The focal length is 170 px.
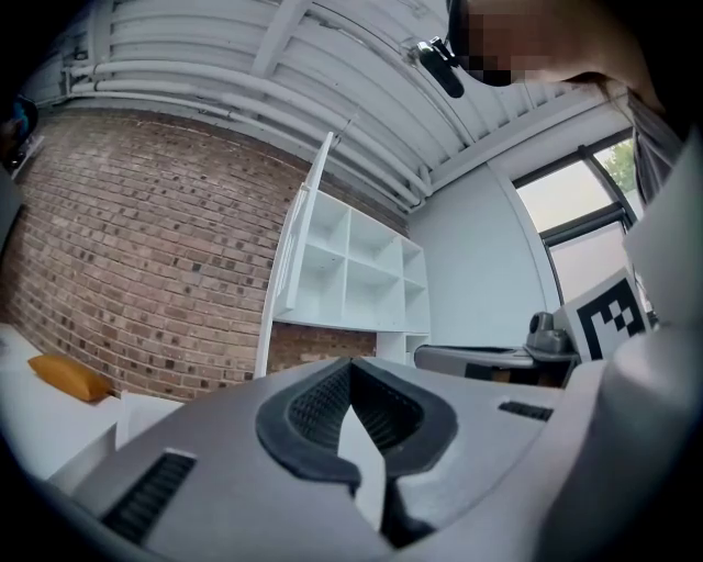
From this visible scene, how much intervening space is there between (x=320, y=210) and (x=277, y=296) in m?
0.61

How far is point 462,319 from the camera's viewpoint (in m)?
1.16

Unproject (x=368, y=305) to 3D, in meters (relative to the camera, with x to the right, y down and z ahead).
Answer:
(0.116, 0.179, 1.105)

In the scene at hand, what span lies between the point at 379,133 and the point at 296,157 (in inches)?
32.02

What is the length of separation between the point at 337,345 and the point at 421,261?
0.87 m

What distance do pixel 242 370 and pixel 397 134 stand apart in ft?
6.96

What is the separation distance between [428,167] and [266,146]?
1.64 metres

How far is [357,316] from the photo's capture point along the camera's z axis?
3.378 ft

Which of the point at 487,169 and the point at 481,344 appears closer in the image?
the point at 481,344

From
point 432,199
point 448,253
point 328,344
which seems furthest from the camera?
point 432,199

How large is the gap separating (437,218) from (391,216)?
1.621ft

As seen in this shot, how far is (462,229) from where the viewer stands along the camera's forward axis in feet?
4.30

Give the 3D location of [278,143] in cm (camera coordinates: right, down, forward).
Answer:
(-58.8, -110.3, 105.1)

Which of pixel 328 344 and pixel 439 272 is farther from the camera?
pixel 439 272

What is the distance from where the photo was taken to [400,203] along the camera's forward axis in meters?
1.60

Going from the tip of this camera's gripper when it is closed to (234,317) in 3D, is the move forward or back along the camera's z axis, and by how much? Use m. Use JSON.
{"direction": "forward", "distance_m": 0.581}

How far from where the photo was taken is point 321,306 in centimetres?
87.5

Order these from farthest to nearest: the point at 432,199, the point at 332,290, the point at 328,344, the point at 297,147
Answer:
the point at 432,199 > the point at 297,147 > the point at 328,344 > the point at 332,290

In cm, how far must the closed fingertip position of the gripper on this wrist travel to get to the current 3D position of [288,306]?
20.8

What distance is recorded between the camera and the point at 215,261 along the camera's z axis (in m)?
0.69

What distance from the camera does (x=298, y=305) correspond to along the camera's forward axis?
825mm

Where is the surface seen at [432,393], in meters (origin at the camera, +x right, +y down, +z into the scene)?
(0.036, 0.051, 0.061)

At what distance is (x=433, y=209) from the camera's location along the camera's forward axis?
5.369ft

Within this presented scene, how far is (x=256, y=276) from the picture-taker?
2.635 feet

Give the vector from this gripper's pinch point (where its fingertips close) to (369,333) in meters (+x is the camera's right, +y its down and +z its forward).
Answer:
(0.122, 0.330, 1.032)

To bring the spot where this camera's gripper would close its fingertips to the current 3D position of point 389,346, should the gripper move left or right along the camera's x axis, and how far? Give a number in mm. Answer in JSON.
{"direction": "right", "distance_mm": 221}

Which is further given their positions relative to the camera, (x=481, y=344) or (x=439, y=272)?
(x=439, y=272)
